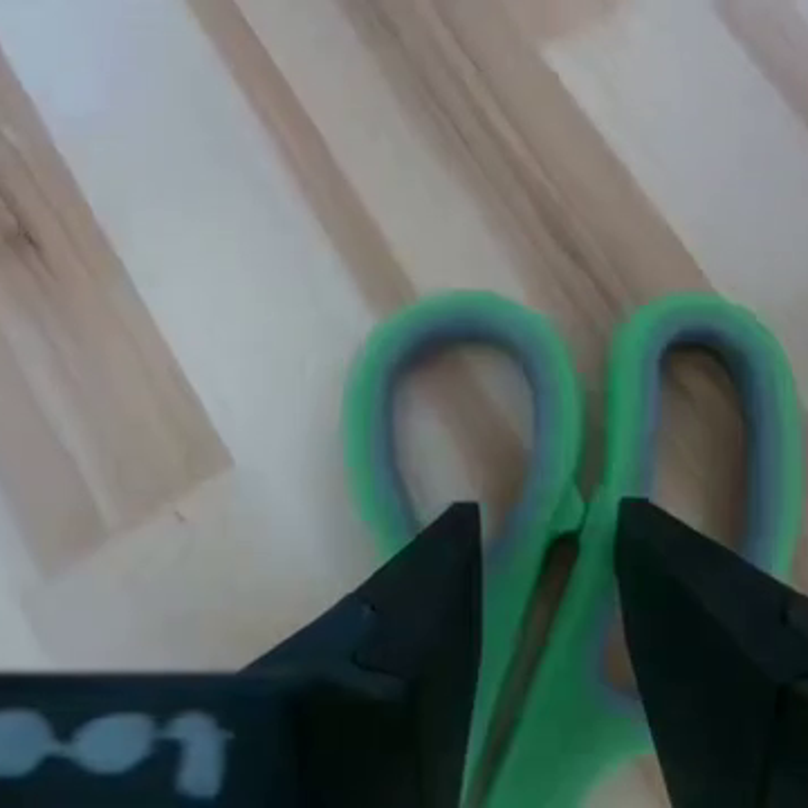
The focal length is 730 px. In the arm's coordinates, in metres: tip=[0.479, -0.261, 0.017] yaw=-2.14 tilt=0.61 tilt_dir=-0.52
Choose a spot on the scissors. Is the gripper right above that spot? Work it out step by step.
Scissors: pixel (580, 732)
Where the gripper would land: (558, 540)
Offset right in the picture: about 0.003 m
Offset up in the picture: about -0.029 m
Picture right, in the arm's axes = (cos(yaw), sin(yaw)) = (cos(-2.14), sin(-2.14)) = (-0.539, -0.842)
Picture up, in the arm's axes = (-sin(yaw), cos(yaw)) = (0.842, -0.539)
Move = offset right * picture right + offset up * picture up = 0.003 * (-0.539, -0.842) + (-0.029) * (0.842, -0.539) = (-0.026, 0.013) m
Goal = tip + move = (0.479, -0.261) + (-0.026, 0.013) = (0.453, -0.248) m
Length of the move = sqrt((-0.026)^2 + 0.013^2) = 0.029 m
Lined up (within 0.02 m)? 0.029 >= 0.02, so no
